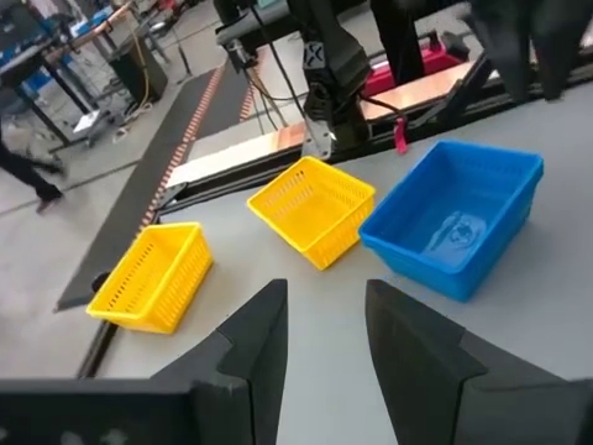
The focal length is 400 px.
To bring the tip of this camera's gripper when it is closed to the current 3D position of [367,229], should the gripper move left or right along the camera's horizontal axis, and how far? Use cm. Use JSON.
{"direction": "right", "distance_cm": 6.3}

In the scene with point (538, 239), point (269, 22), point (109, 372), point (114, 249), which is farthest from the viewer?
point (114, 249)

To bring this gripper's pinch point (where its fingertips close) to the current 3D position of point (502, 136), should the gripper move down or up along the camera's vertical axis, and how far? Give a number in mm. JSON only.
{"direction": "up", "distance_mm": 128}

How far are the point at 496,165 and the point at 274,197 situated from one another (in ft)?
0.914

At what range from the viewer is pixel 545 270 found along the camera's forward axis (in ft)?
1.192

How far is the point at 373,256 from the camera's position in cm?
46.0

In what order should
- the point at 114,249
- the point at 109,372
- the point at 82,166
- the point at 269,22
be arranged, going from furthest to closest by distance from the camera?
the point at 82,166 > the point at 114,249 > the point at 269,22 > the point at 109,372

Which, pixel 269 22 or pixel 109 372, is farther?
pixel 269 22

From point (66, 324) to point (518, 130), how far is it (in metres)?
2.423

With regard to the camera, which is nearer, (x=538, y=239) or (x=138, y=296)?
(x=538, y=239)

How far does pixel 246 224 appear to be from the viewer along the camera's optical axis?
0.607 meters

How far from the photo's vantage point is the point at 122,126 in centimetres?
428.2

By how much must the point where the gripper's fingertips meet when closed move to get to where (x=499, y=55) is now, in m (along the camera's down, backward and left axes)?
(-0.134, -0.164, -0.130)

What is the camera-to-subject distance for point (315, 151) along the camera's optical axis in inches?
25.05

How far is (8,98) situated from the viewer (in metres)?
3.954

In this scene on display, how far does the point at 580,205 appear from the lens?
393 millimetres

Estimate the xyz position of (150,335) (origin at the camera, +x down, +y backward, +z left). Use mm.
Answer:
(151, -529, 196)

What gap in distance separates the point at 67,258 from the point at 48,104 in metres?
2.605

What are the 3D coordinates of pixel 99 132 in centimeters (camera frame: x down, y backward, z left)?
(-99.3, -439.9, 218.6)

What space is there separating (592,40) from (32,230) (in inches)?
152.91

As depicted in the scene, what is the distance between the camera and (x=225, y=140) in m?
2.963

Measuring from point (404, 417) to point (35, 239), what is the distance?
3806 millimetres

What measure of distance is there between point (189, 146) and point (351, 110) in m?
2.792

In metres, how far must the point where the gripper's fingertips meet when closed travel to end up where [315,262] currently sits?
0.353

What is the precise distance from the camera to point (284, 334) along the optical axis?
89 mm

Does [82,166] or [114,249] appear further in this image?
[82,166]

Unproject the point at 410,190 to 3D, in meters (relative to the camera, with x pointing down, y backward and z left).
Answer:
(-0.034, -0.437, -0.124)
